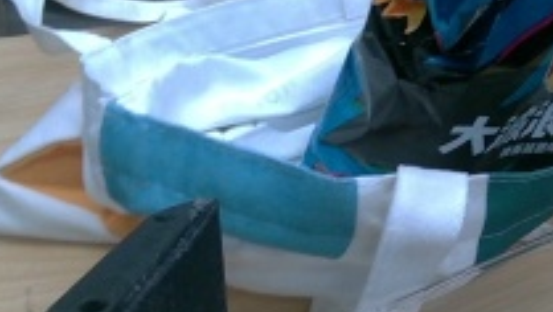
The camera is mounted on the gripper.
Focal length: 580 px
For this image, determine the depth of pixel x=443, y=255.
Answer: I'd estimate 17.5 cm.
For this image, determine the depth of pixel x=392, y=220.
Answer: I'd estimate 17.1 cm.
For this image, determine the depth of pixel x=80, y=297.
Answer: I'd estimate 7.2 cm.
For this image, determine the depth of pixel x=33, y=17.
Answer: I'd estimate 34.1 cm.
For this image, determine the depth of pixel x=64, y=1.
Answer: I'd estimate 43.6 cm.
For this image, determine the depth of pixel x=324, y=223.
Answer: I'd estimate 18.9 cm.
